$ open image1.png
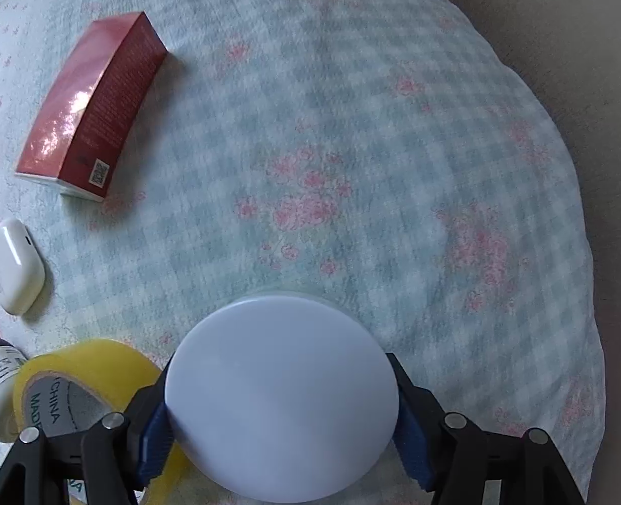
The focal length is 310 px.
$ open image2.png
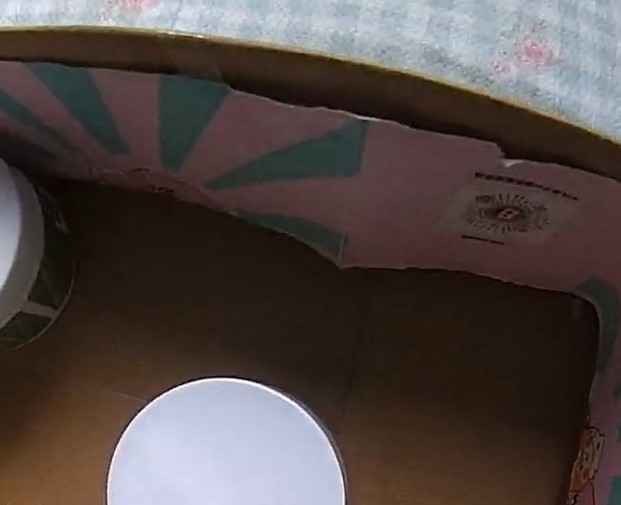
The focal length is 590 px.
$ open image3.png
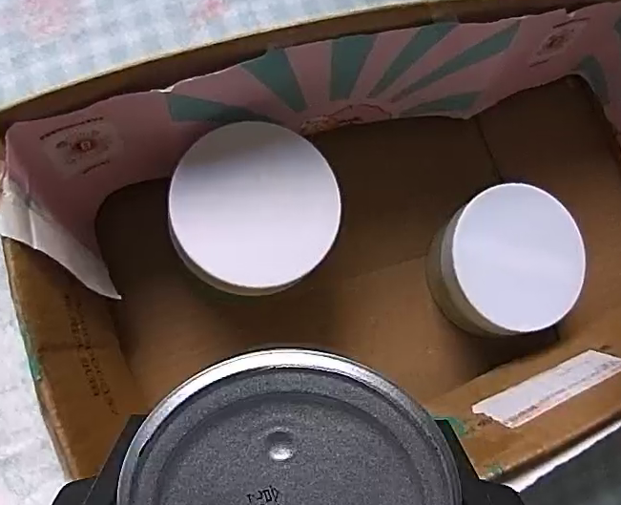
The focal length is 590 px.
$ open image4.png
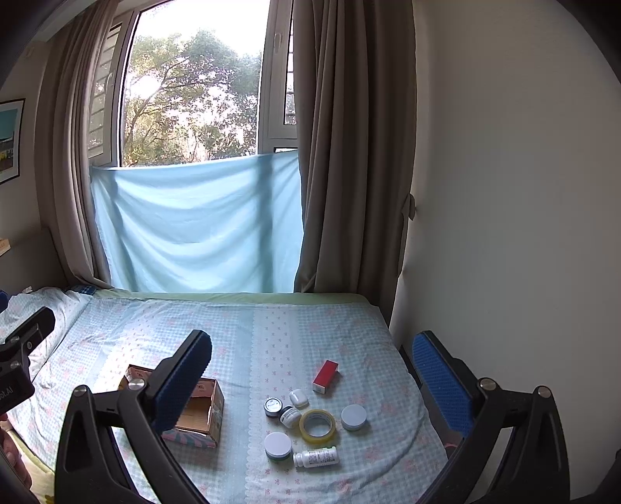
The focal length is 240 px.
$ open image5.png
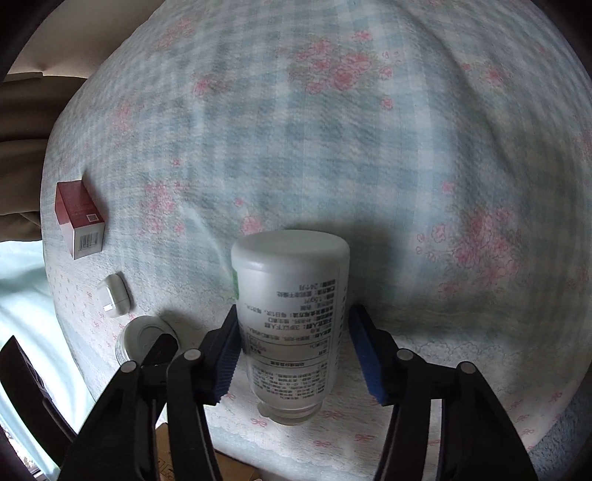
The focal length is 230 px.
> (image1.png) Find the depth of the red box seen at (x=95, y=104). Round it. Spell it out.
eleven centimetres
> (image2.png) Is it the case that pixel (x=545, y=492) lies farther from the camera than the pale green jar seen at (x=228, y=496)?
yes
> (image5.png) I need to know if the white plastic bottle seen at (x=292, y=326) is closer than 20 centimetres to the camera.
yes
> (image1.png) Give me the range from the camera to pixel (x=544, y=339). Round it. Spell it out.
fourteen centimetres
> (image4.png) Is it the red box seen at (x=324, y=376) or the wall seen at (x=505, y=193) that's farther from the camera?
the red box
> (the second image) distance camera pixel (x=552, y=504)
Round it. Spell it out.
eighteen centimetres
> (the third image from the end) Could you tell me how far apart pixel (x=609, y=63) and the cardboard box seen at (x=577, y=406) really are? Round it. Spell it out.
twenty-one centimetres
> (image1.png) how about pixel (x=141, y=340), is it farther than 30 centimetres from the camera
no
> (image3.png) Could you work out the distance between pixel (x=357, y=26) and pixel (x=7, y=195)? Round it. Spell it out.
fourteen centimetres
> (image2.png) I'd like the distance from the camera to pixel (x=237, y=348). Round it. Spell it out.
twenty centimetres
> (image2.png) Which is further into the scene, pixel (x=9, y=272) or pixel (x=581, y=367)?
pixel (x=581, y=367)
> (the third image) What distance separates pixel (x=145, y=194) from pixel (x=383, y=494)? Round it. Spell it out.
twenty-two centimetres
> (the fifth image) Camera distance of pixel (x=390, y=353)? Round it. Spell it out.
eight centimetres
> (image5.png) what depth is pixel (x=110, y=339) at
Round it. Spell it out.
twenty-two centimetres
